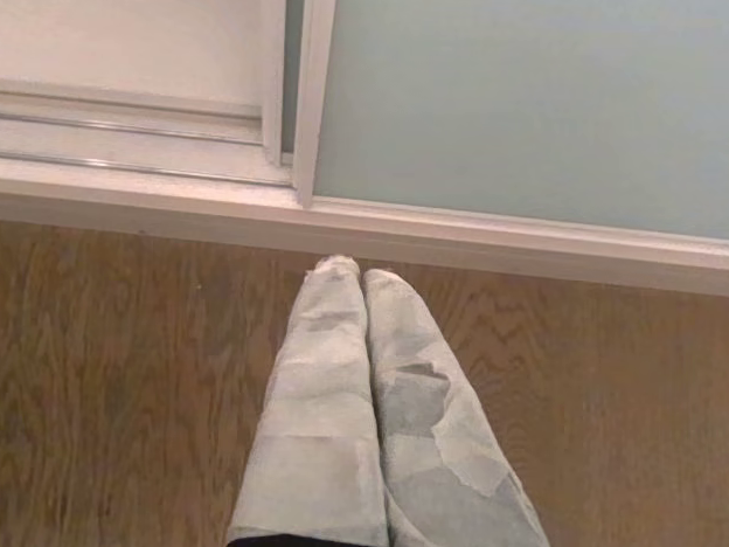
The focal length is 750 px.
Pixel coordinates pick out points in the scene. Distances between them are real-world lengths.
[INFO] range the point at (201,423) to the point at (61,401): 5.3 inches
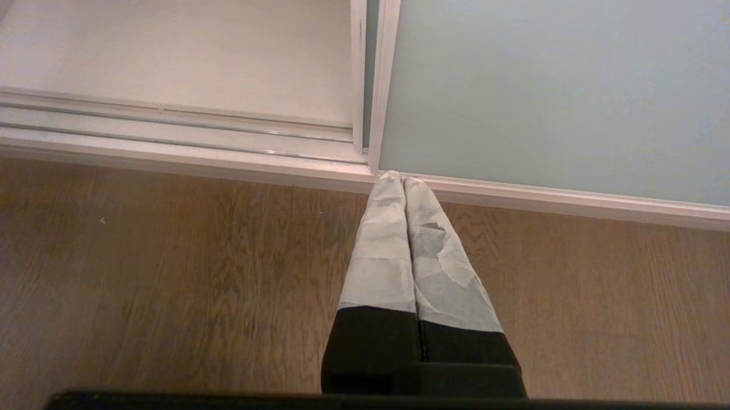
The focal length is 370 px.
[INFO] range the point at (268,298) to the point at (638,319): 27.9 inches
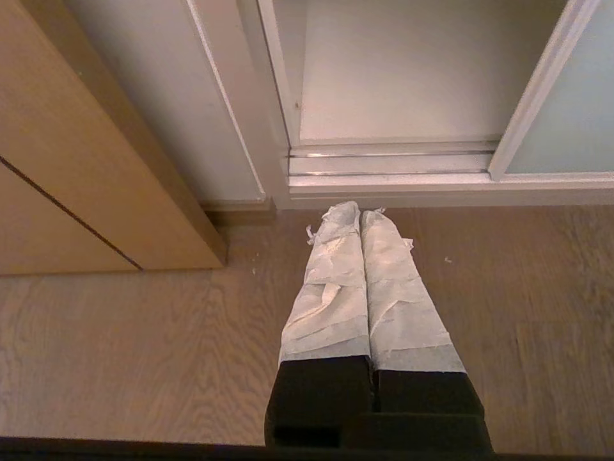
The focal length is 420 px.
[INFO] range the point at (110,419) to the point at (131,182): 17.2 inches
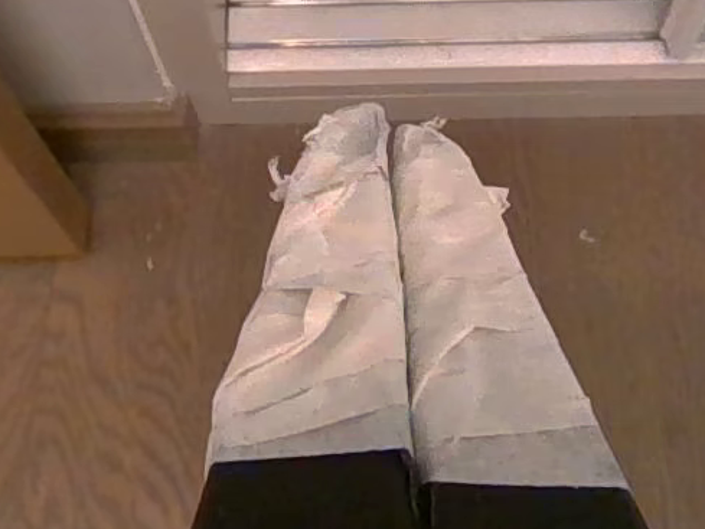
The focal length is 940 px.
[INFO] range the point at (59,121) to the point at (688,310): 21.0 inches
